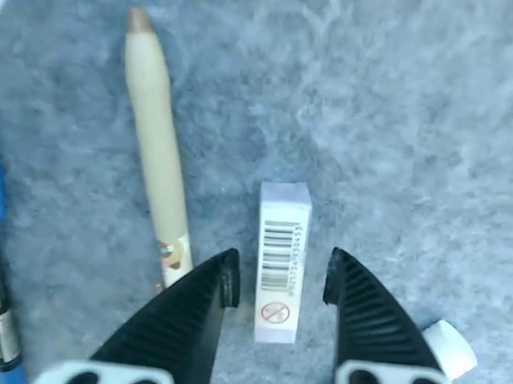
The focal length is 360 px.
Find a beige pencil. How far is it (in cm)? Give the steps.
Location: (156, 159)
Edges: (139, 149), (177, 144)
Apparent size = sqrt((177 - 139)^2 + (149 - 144)^2) = 38 px
Physical size ≈ 1.1 cm
Depth = focal length * physical size / apparent size = 360 * 1.1 / 38 = 10.4 cm
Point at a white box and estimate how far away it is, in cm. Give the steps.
Location: (284, 221)
Edges: (257, 261), (304, 263)
Apparent size = sqrt((304 - 257)^2 + (263 - 261)^2) = 47 px
Physical size ≈ 1.5 cm
Depth = focal length * physical size / apparent size = 360 * 1.5 / 47 = 11.5 cm
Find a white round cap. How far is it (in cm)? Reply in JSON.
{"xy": [449, 346], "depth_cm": 14.2}
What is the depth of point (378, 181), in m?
0.12
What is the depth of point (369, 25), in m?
0.10
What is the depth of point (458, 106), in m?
0.11
